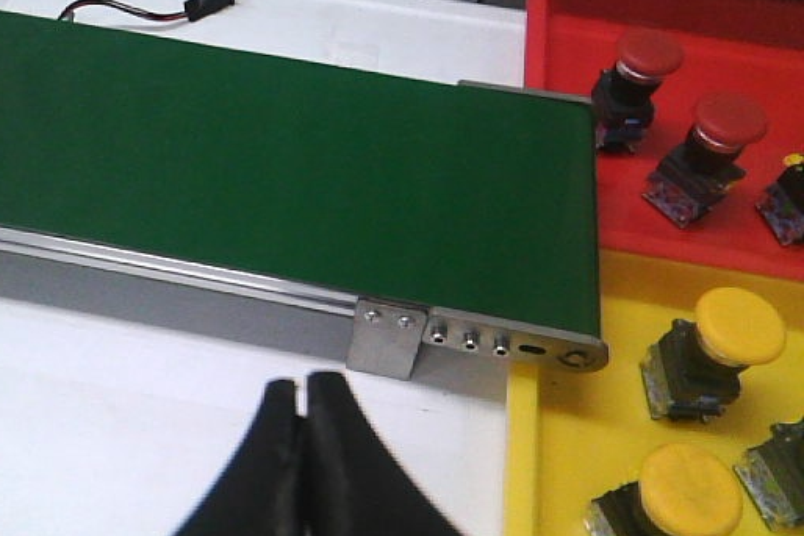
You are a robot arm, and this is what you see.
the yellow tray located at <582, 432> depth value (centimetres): 39.0
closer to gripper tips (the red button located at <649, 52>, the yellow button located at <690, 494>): yellow button
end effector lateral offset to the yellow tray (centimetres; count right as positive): 13.8
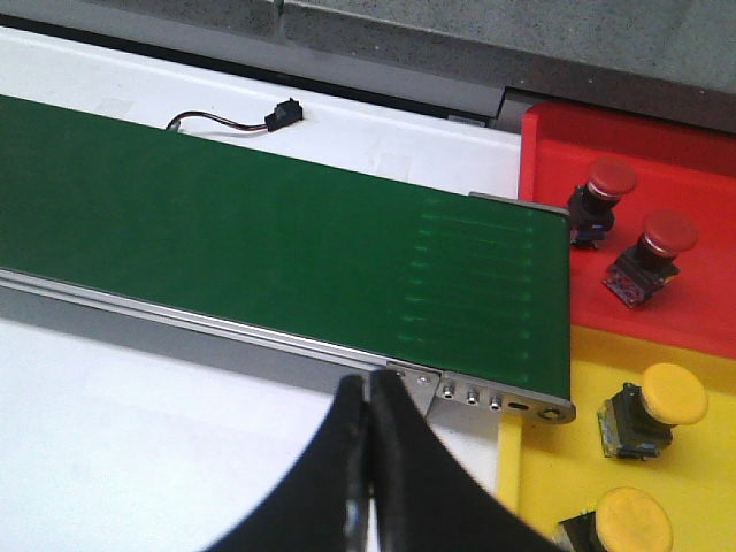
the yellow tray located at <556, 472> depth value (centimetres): 37.6
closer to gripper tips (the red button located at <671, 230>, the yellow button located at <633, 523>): yellow button
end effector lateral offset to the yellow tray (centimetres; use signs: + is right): 12.2
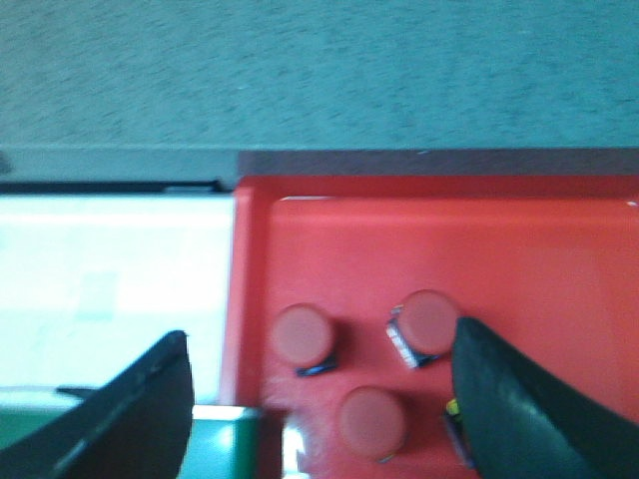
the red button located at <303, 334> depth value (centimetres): 28.6
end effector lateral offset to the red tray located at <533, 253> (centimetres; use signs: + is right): 15.7
